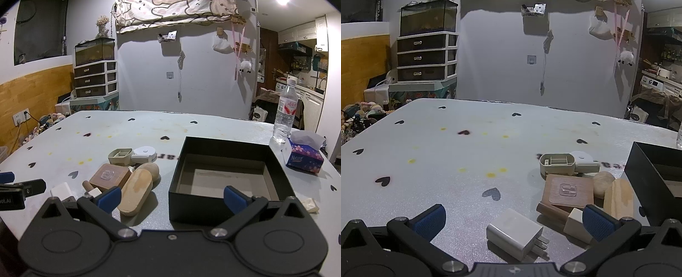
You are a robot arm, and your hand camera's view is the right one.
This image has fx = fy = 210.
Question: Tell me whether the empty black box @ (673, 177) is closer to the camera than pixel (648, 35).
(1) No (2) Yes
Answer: 2

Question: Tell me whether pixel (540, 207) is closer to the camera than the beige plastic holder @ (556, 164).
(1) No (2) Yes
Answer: 2

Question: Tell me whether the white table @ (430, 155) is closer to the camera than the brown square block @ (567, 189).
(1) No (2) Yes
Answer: 1

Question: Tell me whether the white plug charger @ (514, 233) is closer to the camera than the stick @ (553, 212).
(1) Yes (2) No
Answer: 1

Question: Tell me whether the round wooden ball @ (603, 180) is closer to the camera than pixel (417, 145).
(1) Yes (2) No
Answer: 1

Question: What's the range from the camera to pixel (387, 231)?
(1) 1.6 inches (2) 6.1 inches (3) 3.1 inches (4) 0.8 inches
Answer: 3

